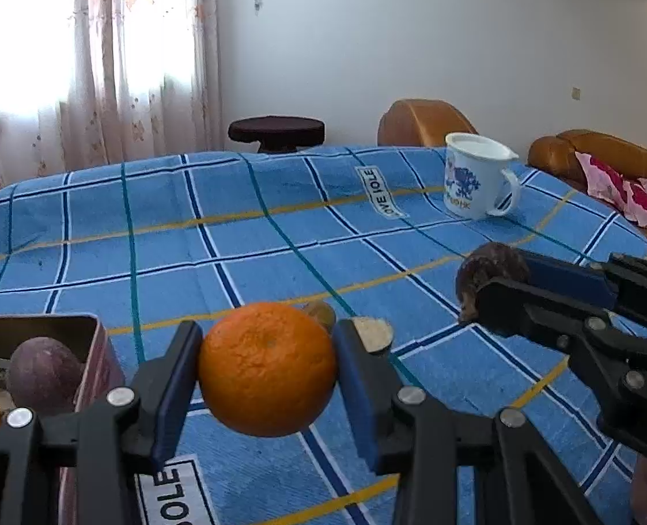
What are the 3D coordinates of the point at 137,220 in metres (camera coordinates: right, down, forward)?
(-0.204, -0.045, 0.347)

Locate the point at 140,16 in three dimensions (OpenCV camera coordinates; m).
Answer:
(-0.850, -1.212, 1.242)

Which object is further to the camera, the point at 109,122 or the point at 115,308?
the point at 109,122

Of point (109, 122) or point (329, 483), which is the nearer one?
point (329, 483)

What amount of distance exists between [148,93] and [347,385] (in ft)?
6.06

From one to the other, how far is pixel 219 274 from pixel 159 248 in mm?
80

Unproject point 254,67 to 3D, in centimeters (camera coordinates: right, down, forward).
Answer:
(-45.5, -139.2, 220.4)

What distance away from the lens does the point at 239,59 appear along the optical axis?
2169mm

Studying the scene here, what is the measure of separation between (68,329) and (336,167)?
36.3 cm

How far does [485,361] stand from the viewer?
0.727 feet

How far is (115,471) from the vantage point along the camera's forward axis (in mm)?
49

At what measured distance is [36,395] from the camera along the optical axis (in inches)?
4.81

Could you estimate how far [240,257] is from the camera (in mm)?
320

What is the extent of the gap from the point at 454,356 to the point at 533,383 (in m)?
0.06

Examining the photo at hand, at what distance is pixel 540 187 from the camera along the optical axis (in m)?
0.45

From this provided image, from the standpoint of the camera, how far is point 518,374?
0.21 meters

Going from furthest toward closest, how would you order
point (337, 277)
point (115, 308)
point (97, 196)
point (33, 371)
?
point (97, 196)
point (337, 277)
point (115, 308)
point (33, 371)

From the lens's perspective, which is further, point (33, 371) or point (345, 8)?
point (345, 8)

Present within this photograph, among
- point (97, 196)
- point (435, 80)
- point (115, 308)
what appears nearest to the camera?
point (115, 308)

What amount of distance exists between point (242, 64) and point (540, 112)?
231.0cm

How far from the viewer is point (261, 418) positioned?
93mm

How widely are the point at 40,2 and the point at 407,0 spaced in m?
2.21

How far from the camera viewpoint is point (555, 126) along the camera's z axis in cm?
222.7
